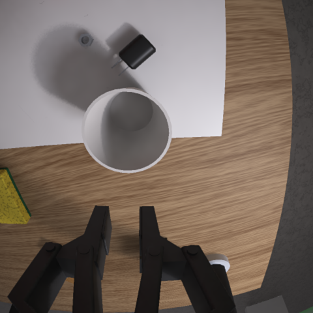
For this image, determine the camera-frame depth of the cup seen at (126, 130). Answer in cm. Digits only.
29.0

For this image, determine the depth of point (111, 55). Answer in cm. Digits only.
24.5

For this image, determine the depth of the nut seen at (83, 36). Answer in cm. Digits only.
22.5

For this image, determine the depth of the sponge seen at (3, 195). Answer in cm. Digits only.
31.1

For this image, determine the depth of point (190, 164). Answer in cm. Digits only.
32.5

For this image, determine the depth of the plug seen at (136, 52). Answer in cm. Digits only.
22.4

